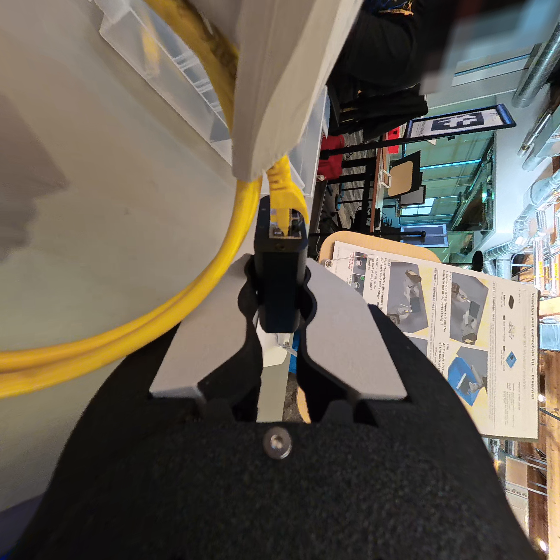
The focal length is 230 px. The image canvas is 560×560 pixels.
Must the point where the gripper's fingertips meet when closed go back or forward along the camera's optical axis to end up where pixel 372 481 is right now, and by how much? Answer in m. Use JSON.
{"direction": "back", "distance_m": 0.099}

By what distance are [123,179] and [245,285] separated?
0.683ft

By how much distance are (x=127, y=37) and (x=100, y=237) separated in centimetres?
16.7

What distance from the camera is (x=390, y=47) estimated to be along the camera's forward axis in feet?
2.747

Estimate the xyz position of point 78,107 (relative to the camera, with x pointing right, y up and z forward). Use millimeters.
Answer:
(-164, 140, 190)

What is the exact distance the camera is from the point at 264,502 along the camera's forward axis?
0.135 ft

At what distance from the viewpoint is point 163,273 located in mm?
270

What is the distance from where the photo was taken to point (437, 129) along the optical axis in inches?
33.48

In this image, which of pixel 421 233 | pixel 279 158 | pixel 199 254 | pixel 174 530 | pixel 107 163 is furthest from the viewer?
pixel 421 233

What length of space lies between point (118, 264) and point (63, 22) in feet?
0.614

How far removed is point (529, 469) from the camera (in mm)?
3906

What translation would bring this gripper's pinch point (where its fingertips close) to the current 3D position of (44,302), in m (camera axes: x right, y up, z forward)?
(-0.180, -0.028, 0.037)

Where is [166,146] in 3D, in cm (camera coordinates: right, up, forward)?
(-12.7, 14.9, 26.2)

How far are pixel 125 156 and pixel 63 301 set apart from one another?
0.143 m

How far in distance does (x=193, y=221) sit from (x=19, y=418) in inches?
9.24

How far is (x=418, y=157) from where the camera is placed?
2.407 m

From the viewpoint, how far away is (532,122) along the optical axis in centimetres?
439.4

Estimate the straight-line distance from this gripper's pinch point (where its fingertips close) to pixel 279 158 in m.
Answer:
0.077

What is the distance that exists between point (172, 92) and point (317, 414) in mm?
438

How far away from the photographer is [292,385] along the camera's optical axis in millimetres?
2470

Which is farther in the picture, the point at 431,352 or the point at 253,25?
the point at 431,352

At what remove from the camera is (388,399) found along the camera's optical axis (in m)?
0.061

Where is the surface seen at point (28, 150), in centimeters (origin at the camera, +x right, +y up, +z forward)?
(-17.9, 9.2, 16.7)

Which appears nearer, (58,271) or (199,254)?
(58,271)

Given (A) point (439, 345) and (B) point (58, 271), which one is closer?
(B) point (58, 271)

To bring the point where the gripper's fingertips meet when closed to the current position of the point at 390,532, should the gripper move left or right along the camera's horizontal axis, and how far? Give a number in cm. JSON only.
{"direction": "right", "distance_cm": 1.8}

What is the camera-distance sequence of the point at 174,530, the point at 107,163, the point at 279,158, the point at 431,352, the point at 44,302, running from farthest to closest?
the point at 431,352 → the point at 107,163 → the point at 44,302 → the point at 279,158 → the point at 174,530
